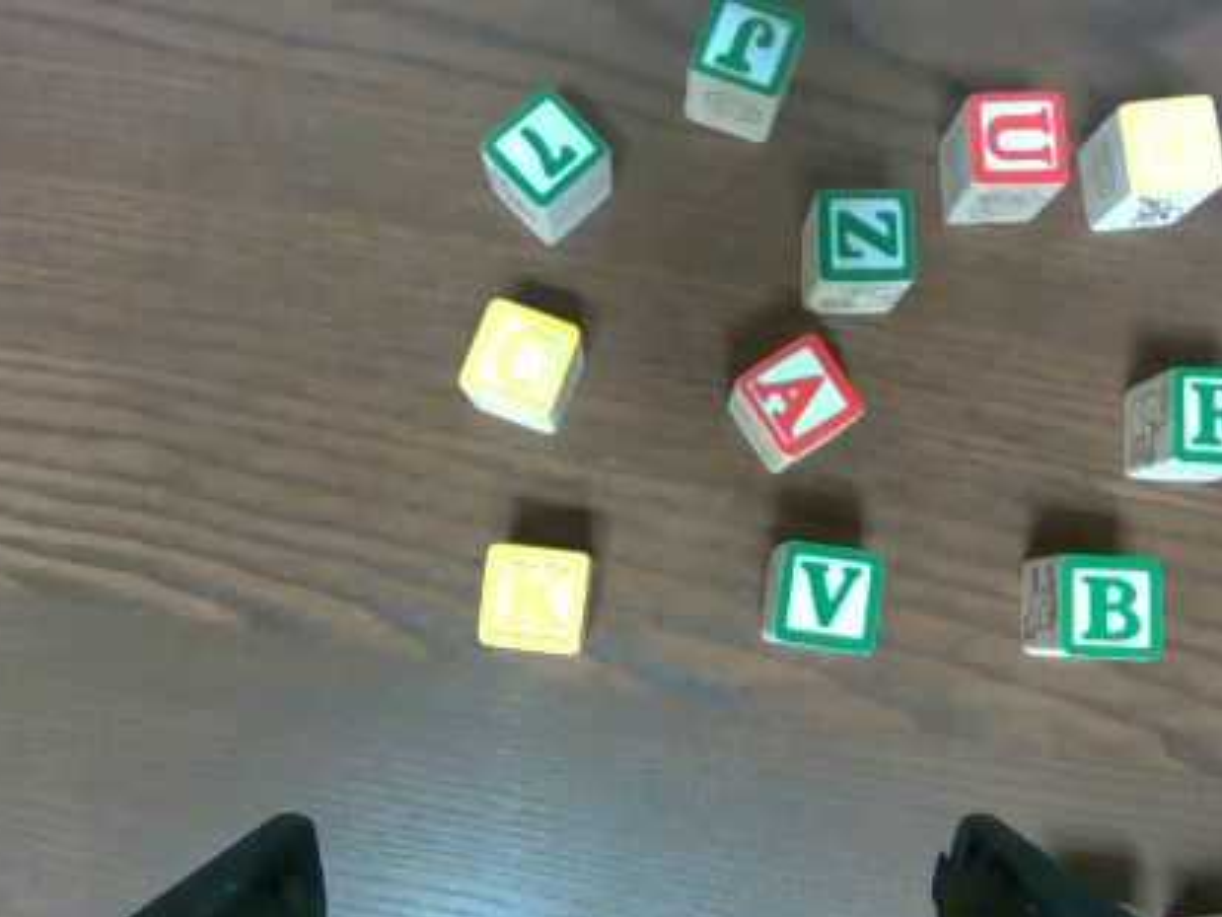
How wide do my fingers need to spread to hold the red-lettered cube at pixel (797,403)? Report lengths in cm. 3.3
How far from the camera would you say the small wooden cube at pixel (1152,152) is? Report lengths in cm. 29.5
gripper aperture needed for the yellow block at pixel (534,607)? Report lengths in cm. 3.0
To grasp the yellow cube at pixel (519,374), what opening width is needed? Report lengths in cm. 3.4
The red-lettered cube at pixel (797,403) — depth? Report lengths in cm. 28.9
